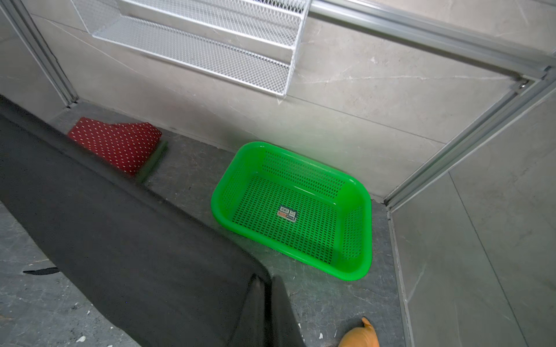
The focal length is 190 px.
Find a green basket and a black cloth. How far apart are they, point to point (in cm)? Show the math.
Green basket: pixel (284, 200), depth: about 56.4 cm
Black cloth: pixel (85, 230), depth: about 11.8 cm
Gap in the image plane: about 16.4 cm
Depth gap = 56.4 - 11.8 = 44.6 cm
Total distance = sqrt(gap in the image plane^2 + depth gap^2) = sqrt(16.4^2 + 44.6^2) = 47.5 cm
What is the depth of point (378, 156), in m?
0.544
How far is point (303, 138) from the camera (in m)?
0.570
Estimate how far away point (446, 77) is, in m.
0.380
